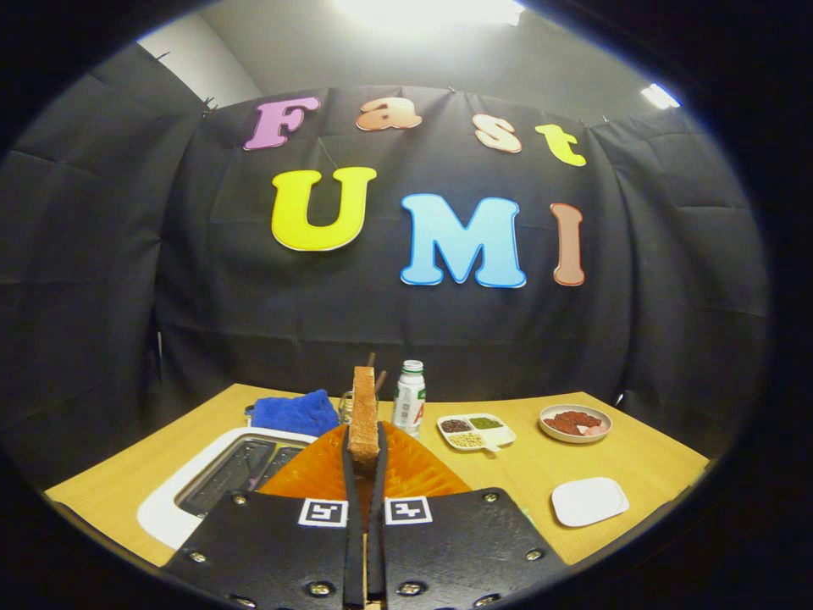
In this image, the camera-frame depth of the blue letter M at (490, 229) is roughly 70.7 cm.
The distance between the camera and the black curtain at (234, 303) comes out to 76.3 cm.
